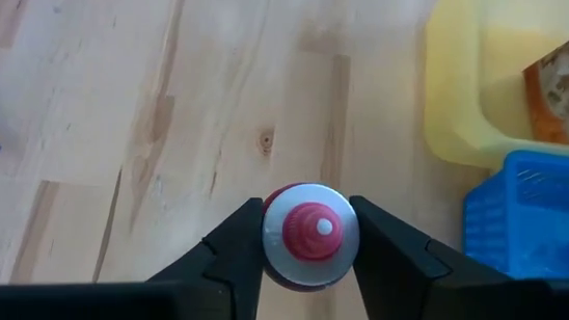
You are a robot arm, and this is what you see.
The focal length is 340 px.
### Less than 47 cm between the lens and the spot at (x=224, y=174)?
Yes

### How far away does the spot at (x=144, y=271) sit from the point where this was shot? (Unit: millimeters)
Somewhere near 188 mm.

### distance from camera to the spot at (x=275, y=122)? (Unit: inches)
Somewhere near 8.4 in.

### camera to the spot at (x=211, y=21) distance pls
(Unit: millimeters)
It's roughly 229 mm from the lens.

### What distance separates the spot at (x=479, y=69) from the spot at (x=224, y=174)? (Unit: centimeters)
Roughly 18.6 cm.

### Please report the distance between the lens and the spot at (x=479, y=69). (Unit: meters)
Estimated at 0.232 m.

